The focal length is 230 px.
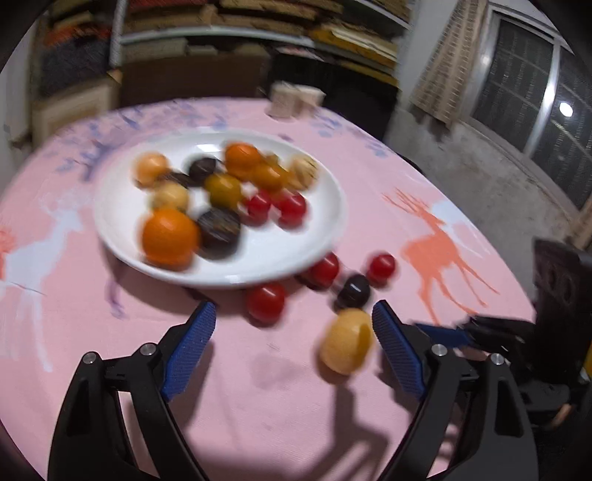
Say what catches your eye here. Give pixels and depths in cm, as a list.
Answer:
- yellow fruit (345, 342): 12.1 cm

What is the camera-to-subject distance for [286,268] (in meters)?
0.148

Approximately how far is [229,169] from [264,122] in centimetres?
28.6

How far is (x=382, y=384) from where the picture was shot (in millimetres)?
137

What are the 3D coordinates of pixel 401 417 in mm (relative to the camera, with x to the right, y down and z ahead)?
(80, 128, 117)

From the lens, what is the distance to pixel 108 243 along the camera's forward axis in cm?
12.5

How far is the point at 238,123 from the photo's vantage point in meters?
0.423

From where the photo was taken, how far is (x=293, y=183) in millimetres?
258

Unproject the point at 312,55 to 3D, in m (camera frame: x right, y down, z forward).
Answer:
(0.131, -1.209, 1.089)

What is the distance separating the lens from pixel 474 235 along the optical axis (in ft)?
1.013

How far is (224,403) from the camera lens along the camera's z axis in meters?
0.110

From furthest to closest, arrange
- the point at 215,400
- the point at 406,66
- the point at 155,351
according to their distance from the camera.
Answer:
the point at 406,66, the point at 215,400, the point at 155,351

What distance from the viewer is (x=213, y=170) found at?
0.229 meters

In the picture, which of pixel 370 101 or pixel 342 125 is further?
pixel 370 101

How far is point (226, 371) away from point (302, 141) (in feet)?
1.332

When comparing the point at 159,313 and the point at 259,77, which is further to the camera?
the point at 259,77

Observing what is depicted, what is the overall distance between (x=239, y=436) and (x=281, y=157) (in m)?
0.305
